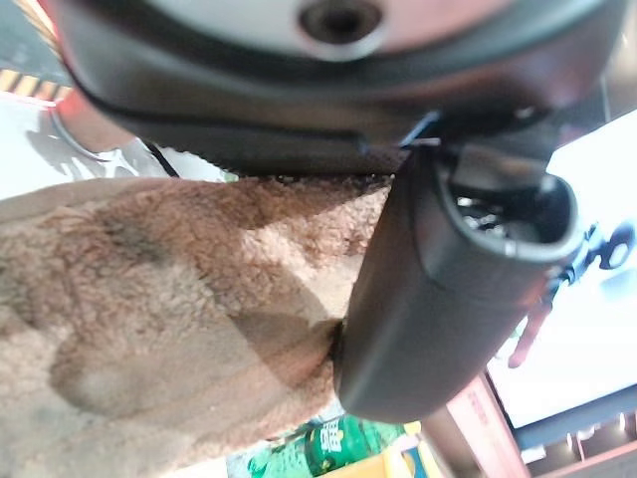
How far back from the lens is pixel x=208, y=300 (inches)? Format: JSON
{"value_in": 3.3}

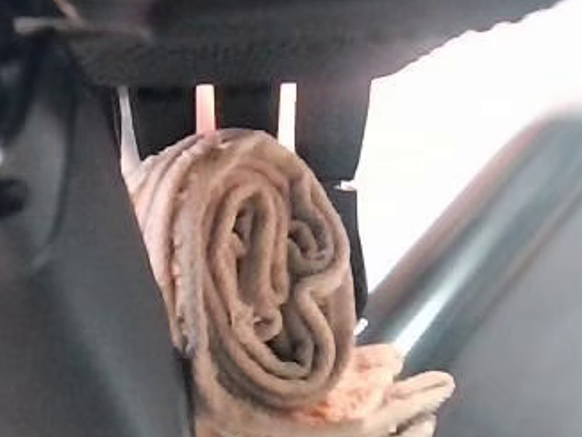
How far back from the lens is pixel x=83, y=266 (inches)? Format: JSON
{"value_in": 2.5}

